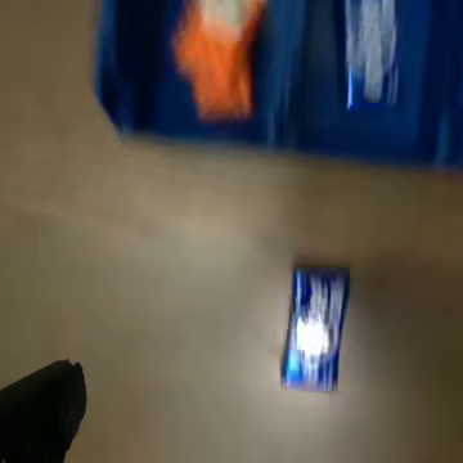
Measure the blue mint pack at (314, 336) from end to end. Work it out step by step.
Actual size: about 8.1 cm
Edge pixels: (308, 389), (323, 267)
Size in the image = sqrt((323 - 308)^2 + (389 - 267)^2) = 123 px
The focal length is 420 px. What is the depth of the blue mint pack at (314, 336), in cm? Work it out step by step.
Distance = focal length * actual size / size in the image = 420 * 8.1 / 123 = 27.7 cm
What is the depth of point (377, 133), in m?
0.271
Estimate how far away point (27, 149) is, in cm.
29.6
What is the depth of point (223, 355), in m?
0.302
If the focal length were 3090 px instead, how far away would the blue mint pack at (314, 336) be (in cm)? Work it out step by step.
Distance = focal length * actual size / size in the image = 3090 * 8.1 / 123 = 203.5 cm
